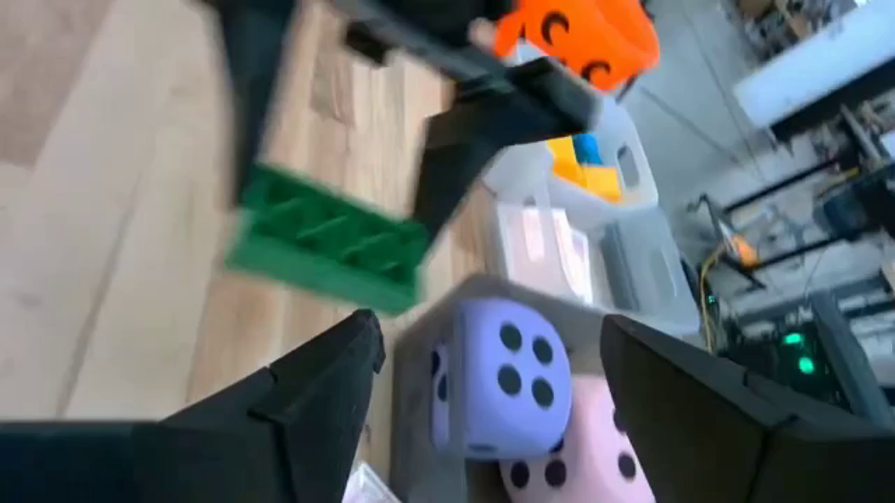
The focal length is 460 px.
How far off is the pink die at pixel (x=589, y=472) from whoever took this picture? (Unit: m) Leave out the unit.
0.259
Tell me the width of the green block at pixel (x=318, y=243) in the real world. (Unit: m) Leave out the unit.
0.033
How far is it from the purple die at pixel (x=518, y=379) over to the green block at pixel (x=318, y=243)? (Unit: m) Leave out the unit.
0.150
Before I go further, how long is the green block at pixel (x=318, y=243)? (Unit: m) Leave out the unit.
0.060
